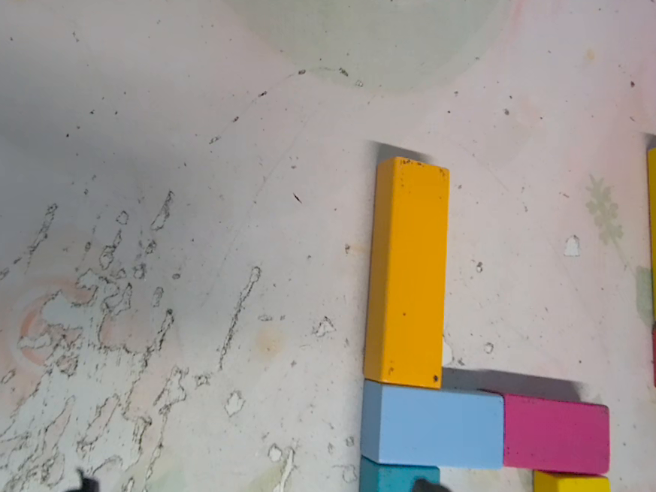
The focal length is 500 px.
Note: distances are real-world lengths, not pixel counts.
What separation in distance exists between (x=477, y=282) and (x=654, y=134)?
0.150 meters

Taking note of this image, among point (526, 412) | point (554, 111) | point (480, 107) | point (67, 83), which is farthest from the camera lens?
point (554, 111)

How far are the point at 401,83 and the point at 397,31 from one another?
0.082ft

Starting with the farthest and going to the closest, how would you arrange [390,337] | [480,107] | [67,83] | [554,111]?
[554,111]
[480,107]
[390,337]
[67,83]

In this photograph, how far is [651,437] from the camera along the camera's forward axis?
0.964 feet

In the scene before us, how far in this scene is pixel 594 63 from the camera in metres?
0.299

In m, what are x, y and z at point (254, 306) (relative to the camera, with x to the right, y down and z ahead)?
(-0.032, 0.023, 0.208)

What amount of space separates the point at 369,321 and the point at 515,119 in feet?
0.424

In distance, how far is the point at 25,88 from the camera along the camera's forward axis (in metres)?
0.174

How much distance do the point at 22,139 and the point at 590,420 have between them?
26.9cm

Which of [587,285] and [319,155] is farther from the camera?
[587,285]

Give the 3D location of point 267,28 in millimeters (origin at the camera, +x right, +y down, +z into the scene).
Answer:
(-28, -91, 217)

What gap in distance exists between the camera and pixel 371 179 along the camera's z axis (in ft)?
0.768

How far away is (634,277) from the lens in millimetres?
298

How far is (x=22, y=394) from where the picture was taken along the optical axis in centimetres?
17.1

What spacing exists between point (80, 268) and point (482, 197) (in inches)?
7.37

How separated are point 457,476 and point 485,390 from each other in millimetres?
37

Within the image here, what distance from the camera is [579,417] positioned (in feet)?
0.835

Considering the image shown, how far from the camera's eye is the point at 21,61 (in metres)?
0.174

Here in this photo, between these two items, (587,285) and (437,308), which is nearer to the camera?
(437,308)

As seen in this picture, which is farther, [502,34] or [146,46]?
[502,34]

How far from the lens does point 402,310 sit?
219 mm

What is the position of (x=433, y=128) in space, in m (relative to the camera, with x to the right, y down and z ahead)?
(0.049, -0.054, 0.250)
